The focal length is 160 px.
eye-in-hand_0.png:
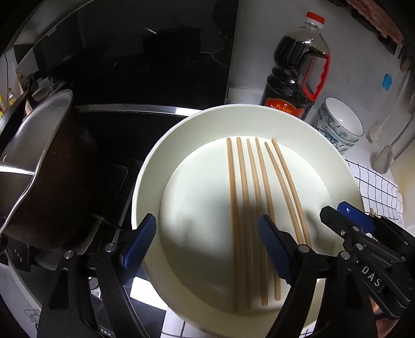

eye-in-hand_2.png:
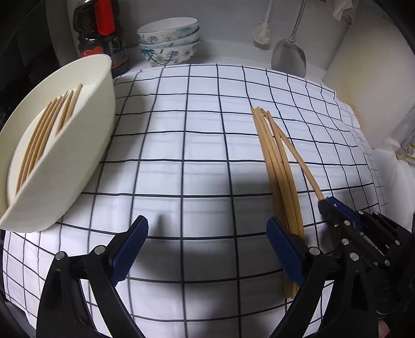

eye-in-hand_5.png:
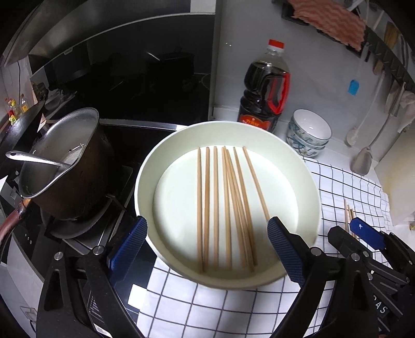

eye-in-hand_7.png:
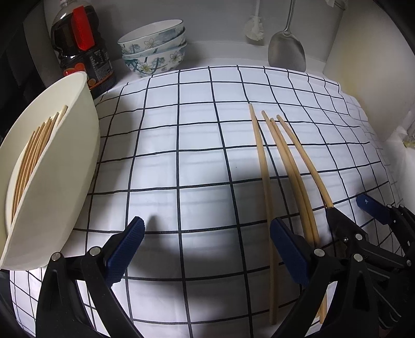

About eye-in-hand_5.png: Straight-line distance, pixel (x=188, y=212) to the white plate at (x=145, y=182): 8.4 cm.
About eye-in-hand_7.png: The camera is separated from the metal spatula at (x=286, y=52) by 20.9 cm.
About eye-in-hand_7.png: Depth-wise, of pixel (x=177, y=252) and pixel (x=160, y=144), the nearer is pixel (x=177, y=252).
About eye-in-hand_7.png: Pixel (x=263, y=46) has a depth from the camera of 26.9 cm.
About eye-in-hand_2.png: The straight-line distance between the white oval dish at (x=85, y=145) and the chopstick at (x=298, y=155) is 23.5 cm.
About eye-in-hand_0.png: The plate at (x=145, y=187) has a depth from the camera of 15.1 cm.
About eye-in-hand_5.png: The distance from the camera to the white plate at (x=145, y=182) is 23.5 cm.
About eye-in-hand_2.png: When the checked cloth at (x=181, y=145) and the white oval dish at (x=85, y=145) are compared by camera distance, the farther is the checked cloth.
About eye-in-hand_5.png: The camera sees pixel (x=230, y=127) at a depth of 31.6 cm.
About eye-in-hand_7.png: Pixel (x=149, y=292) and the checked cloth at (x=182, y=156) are 12.7 cm apart.
